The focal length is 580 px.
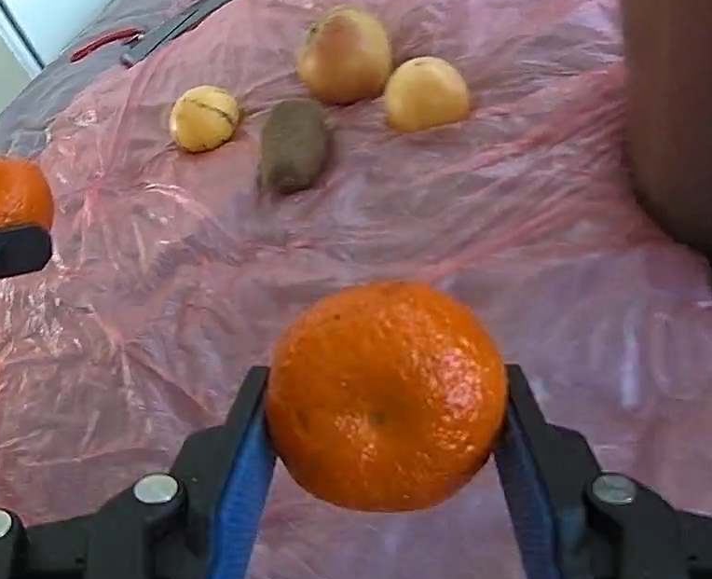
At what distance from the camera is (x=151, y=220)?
363 millimetres

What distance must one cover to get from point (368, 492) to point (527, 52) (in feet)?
1.03

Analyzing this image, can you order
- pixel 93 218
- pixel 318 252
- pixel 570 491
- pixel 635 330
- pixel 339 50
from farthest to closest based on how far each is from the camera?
pixel 93 218 > pixel 339 50 > pixel 318 252 > pixel 635 330 > pixel 570 491

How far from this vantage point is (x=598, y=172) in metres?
0.28

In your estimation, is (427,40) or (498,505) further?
(427,40)

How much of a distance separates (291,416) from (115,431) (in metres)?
0.21

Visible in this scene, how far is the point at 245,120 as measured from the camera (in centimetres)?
41.0

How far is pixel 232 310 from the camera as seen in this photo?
0.29m

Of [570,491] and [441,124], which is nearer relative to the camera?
[570,491]

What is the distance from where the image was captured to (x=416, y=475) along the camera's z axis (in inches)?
3.69

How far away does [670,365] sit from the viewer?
7.69 inches

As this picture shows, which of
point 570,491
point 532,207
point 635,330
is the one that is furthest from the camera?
point 532,207

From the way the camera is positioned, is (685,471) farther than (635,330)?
No

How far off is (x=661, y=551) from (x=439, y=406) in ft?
0.14

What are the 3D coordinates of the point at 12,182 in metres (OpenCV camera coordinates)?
(-0.132, -0.037, 0.188)

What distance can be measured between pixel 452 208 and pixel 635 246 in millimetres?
94

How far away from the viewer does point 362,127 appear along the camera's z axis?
0.35m

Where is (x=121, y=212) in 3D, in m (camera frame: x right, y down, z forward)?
(-0.168, -0.052, 0.384)

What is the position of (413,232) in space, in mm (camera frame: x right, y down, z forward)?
(28, -28, 283)

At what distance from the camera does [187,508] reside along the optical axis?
0.259 ft

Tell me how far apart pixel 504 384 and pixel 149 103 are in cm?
45.8

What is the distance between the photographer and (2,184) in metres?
0.19

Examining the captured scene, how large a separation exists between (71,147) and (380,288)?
1.578ft
